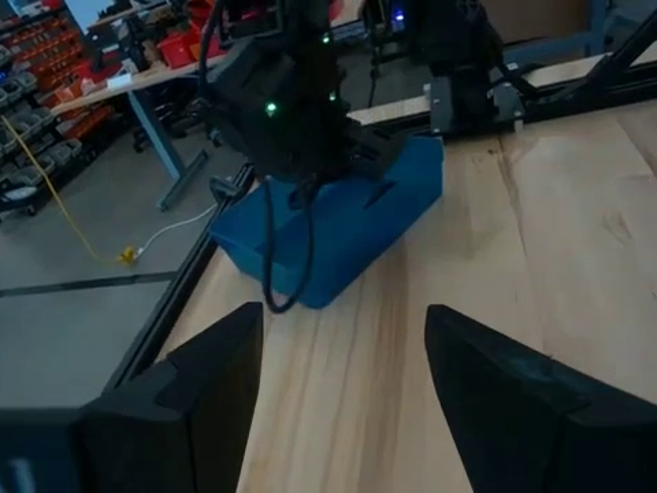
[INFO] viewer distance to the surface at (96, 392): 186 centimeters
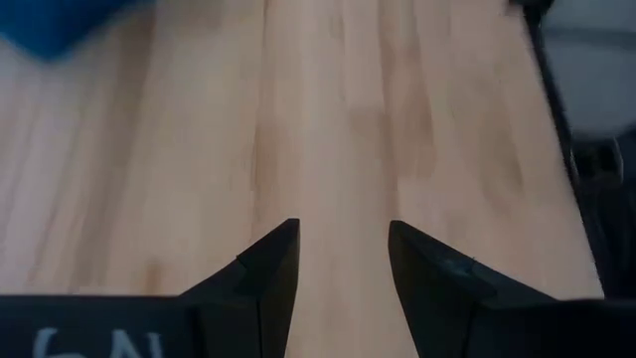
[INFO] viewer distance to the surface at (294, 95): 34 centimeters
